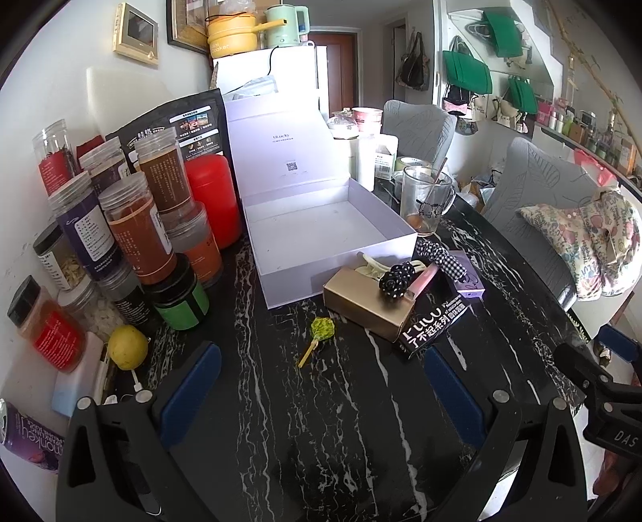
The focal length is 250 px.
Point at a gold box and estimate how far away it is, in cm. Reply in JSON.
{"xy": [355, 296], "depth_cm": 27.4}
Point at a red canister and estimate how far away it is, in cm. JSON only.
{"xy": [208, 173], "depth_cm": 31.9}
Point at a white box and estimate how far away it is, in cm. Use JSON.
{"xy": [311, 220], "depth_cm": 45.5}
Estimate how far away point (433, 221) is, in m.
0.384
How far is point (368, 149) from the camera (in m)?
0.477
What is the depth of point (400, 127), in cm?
84.0
